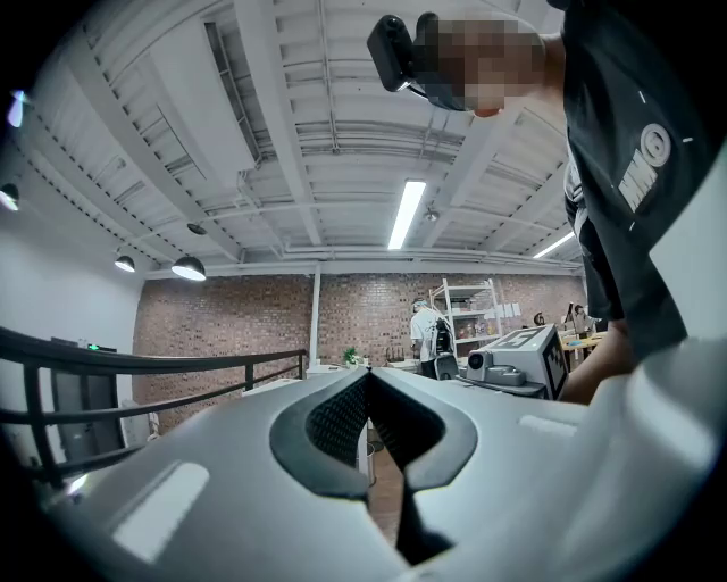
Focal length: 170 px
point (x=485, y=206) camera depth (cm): 235
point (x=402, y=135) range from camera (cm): 145
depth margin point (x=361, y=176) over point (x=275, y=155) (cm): 45
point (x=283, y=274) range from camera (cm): 323
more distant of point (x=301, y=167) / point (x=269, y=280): point (x=269, y=280)
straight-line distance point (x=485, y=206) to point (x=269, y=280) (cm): 418
